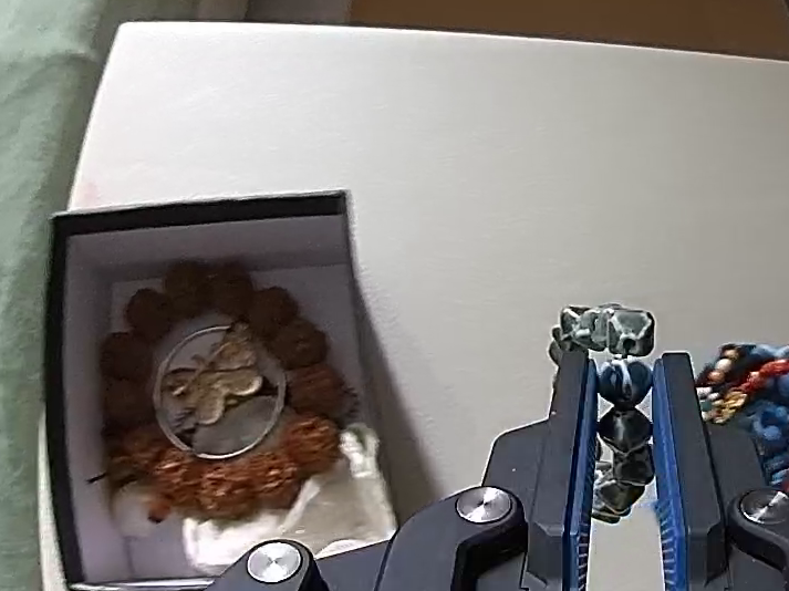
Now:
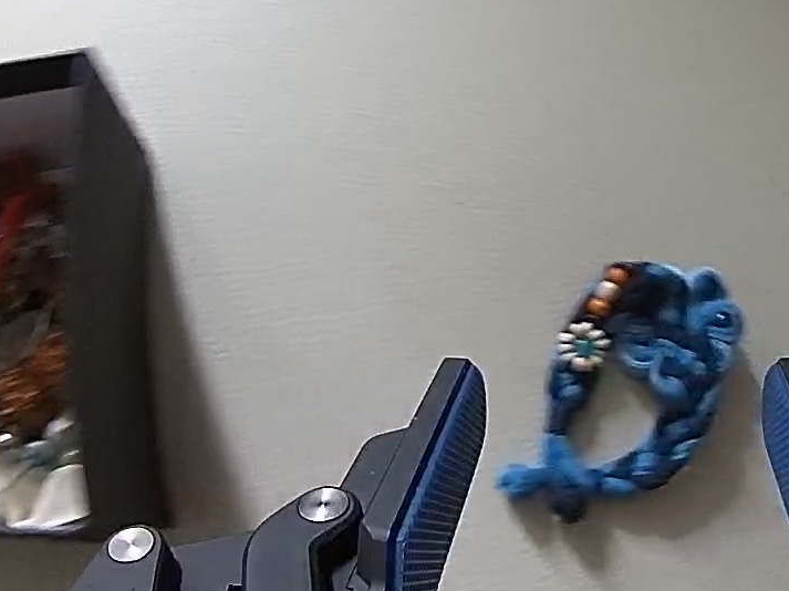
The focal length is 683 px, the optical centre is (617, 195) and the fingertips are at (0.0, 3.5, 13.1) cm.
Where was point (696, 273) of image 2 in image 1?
[783, 350]
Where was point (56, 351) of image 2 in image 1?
[313, 434]
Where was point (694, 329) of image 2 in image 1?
[784, 391]
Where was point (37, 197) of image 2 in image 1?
[255, 298]
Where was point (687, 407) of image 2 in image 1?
[782, 448]
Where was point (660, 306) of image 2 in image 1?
[760, 375]
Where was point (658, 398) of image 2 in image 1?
[761, 442]
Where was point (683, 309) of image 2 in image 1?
[776, 377]
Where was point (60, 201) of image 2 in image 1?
[292, 302]
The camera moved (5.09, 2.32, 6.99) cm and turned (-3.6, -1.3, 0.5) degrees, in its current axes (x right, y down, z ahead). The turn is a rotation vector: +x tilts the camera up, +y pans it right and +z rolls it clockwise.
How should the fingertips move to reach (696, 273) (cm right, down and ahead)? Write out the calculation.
In image 1: (783, 350)
Lens distortion: too large to triangulate
Depth ≈ 19.8 cm
Right of the camera = (x − centre x) × depth / focal length = (696 − 617) × 19.8 / 683 = 2.3 cm
Down from the camera = (y − centre y) × depth / focal length = (273 − 195) × 19.8 / 683 = 2.3 cm
Offset = (right, down, depth) − fingertips = (2.3, 2.3, 19.8) − (0.0, 3.5, 13.1) = (2.3, -1.2, 6.7) cm
If I closed now, would that point be between the fingertips? no
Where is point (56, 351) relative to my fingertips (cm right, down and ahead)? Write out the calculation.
In image 1: (313, 434)
Lens distortion: too large to triangulate
Depth ≈ 12.5 cm
Right of the camera ≈ -14.1 cm
Down from the camera ≈ 3.9 cm
Offset = (right, down, depth) − fingertips = (-14.1, 3.9, 12.5) − (0.0, 3.5, 13.1) = (-14.1, 0.4, -0.6) cm
If I closed now, would that point be between the fingertips? no
